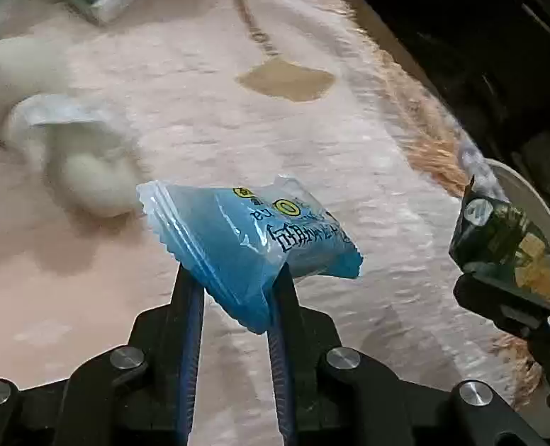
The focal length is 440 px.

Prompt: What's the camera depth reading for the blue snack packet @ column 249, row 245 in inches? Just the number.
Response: 4.7

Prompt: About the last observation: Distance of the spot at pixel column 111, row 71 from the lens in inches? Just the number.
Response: 9.7

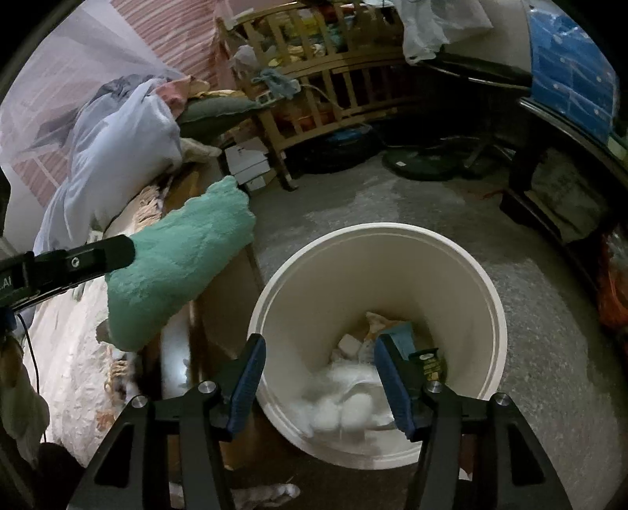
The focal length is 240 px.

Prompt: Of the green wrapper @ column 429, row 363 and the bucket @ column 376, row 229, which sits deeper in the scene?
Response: green wrapper

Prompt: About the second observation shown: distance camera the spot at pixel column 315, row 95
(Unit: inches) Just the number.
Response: 30.3

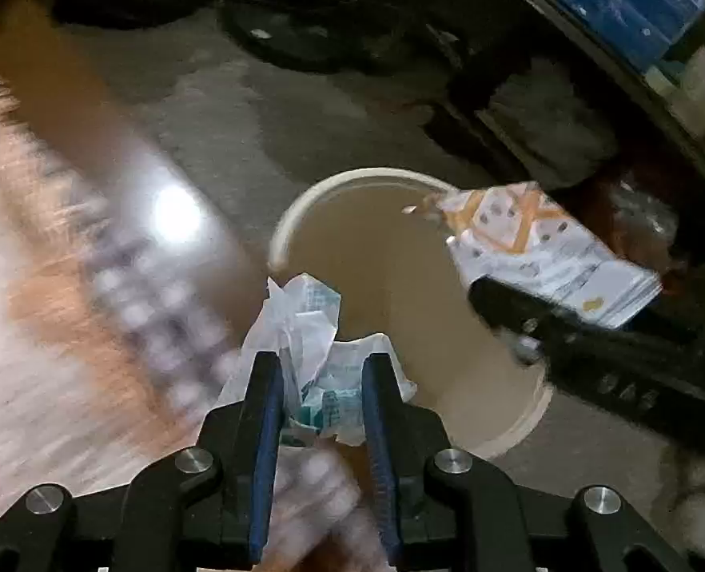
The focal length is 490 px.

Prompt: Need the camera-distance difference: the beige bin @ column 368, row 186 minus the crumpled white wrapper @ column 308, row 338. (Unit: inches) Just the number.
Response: 11.9

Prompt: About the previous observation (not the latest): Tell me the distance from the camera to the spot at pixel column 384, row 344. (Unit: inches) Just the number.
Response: 4.1

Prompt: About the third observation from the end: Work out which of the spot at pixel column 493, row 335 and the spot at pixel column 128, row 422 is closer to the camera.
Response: spot at pixel column 128, row 422

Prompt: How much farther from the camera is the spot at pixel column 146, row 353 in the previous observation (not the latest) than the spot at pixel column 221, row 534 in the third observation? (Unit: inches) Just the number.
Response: 3.8

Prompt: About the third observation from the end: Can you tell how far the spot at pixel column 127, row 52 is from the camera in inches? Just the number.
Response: 10.1

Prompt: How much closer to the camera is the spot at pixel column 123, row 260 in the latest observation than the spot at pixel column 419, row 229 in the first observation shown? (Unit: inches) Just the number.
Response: 2.9

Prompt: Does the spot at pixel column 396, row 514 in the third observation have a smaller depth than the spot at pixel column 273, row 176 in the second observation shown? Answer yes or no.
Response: yes

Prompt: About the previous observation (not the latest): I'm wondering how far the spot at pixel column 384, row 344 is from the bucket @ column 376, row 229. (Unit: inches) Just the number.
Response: 8.0

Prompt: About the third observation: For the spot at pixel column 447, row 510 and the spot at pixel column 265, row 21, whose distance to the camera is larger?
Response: spot at pixel column 265, row 21

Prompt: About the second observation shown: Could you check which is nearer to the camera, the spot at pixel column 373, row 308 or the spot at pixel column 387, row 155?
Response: spot at pixel column 373, row 308

